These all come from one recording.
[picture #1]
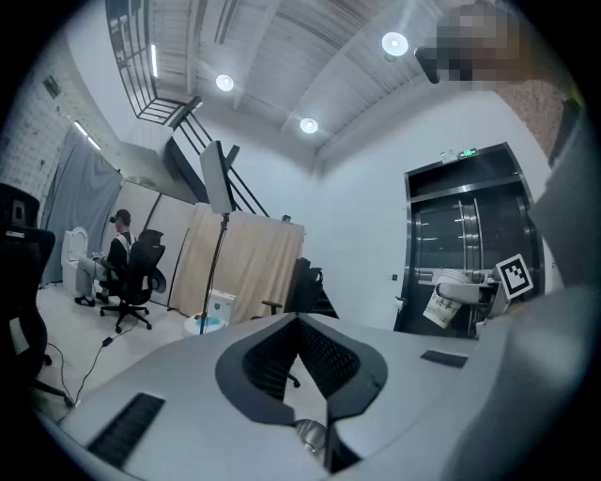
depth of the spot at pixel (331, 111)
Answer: 341cm
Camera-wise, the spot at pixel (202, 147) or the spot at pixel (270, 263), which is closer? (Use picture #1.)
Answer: the spot at pixel (270, 263)
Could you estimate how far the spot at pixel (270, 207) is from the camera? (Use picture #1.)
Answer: 376cm
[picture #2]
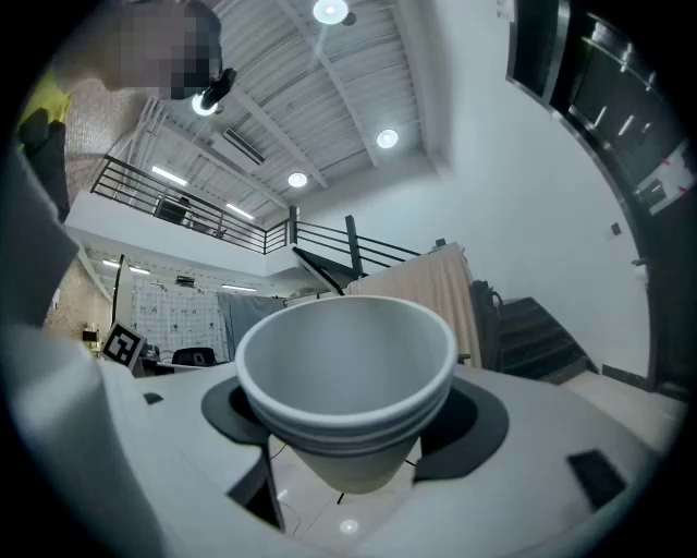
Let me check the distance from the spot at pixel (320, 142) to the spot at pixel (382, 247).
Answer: 361cm
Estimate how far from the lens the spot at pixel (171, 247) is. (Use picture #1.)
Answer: 181cm
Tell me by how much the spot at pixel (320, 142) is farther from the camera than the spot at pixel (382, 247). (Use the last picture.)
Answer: 59cm
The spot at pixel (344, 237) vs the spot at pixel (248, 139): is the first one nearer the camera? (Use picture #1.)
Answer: yes
